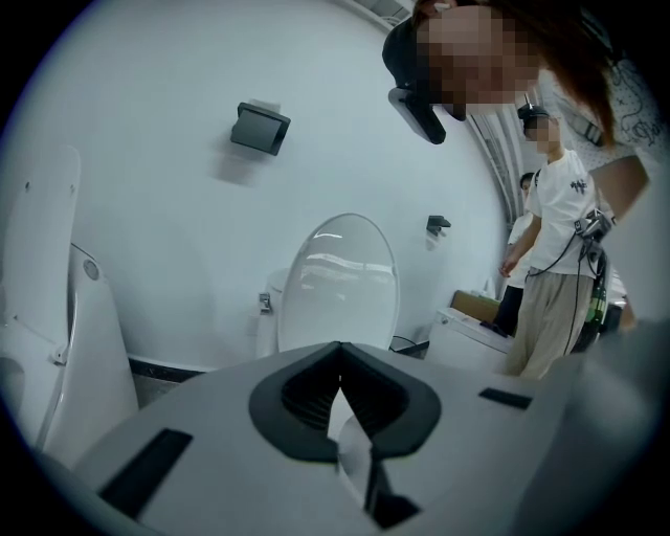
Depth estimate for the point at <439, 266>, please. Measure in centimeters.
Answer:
The point at <439, 266> sits about 111.8 centimeters away.
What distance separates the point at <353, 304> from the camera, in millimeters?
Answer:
Estimated at 404 millimeters.
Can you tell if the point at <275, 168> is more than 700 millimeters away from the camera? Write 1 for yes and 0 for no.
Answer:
0
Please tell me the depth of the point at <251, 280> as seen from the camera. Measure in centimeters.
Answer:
About 53.6 centimeters.
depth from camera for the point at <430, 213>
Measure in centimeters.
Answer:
About 93.6 centimeters.
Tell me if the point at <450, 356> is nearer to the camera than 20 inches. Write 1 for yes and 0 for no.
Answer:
0
